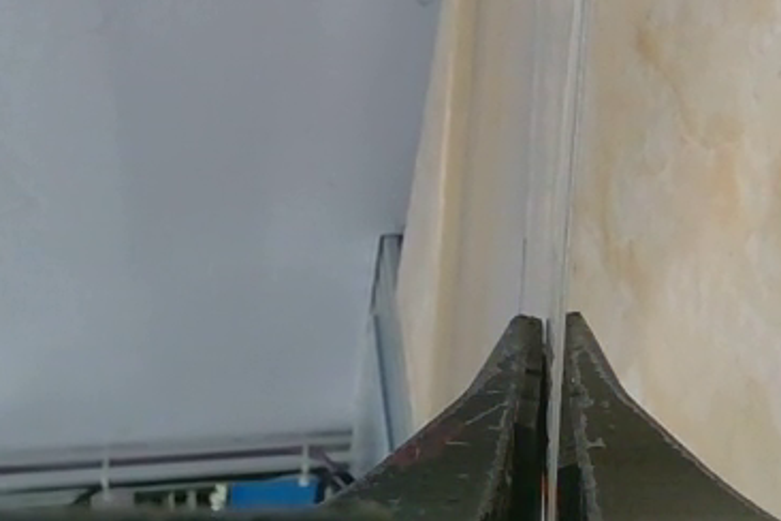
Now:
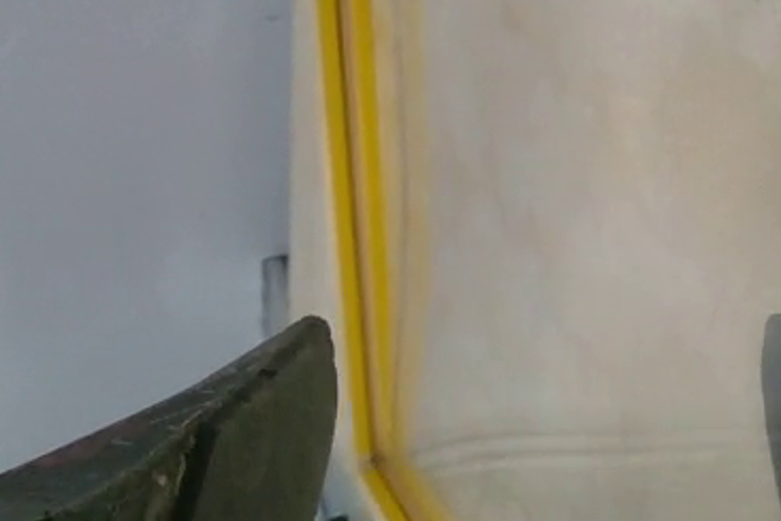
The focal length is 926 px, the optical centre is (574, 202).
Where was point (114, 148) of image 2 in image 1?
[253, 111]
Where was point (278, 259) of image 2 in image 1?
[394, 237]
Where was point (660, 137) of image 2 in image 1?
[775, 195]
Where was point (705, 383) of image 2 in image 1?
[780, 469]
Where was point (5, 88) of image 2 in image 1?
[163, 39]
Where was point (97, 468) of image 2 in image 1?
on the gripper
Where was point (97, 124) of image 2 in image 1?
[241, 86]
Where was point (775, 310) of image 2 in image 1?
out of view
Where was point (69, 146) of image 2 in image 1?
[213, 102]
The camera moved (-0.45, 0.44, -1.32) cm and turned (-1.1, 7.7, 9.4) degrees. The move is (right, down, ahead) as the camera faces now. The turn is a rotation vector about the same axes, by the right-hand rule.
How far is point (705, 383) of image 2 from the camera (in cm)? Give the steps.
Same point in image 1: (780, 469)
Lens distortion: small
With the camera's turn undone = (780, 469) rotated by (1.1, -7.7, -9.4) degrees = (690, 418)
Parallax in y = 418 - 383 = 35 px
Pixels from centre = 418 - 202 = 216 px
Depth = (focal length · move down - pixels from centre · move ahead) / parallax = (926 · 0.44 - 216 · (-1.32)) / 35 = (407.44 - (-285.12)) / 35 = 692.56 / 35 = 19.8 cm
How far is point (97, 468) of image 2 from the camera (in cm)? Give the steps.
Same point in image 1: it moves with the camera, so can't triangulate
Depth by eye ≈ 8.4 cm
